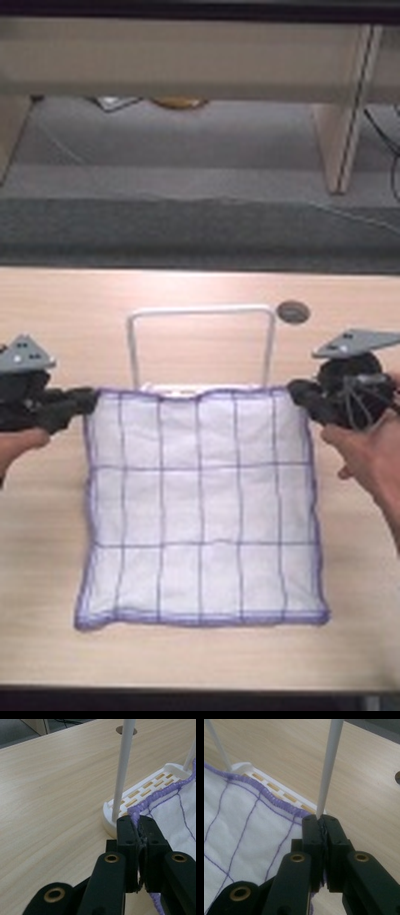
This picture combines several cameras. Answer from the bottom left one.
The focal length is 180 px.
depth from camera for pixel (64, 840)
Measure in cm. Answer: 22.0 cm.
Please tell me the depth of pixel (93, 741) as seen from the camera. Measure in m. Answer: 0.366 m.
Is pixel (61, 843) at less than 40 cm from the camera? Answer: Yep.
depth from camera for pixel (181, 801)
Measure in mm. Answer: 163 mm.
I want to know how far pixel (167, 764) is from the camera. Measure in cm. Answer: 27.7 cm.
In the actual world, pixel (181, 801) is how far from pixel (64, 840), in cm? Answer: 14.0 cm.
